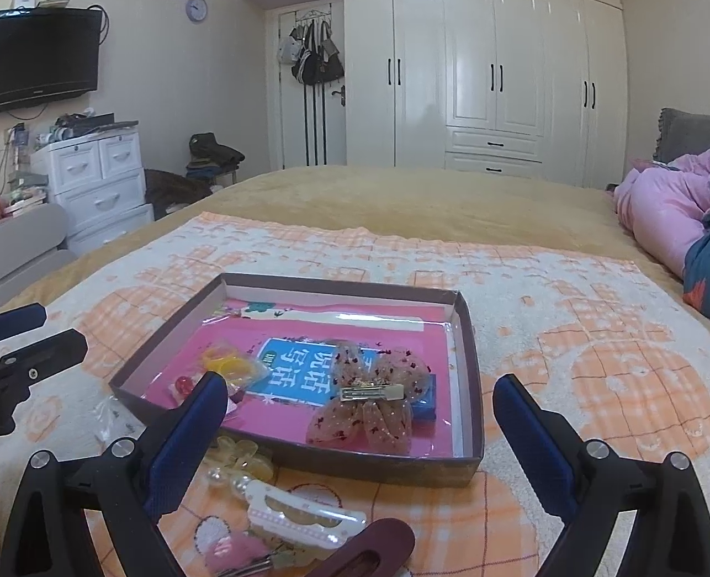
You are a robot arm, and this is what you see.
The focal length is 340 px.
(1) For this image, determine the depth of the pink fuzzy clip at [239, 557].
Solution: The depth is 12.9 centimetres.
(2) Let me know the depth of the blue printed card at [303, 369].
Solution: It's about 31.1 centimetres away.
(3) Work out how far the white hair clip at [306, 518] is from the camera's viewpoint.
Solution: It's roughly 16.2 centimetres from the lens.
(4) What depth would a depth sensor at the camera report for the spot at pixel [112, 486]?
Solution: Its depth is about 4.9 centimetres.
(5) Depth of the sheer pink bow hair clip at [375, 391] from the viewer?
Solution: I'd estimate 23.4 centimetres.
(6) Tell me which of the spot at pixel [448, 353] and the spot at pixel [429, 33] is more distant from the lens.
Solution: The spot at pixel [429, 33] is farther.
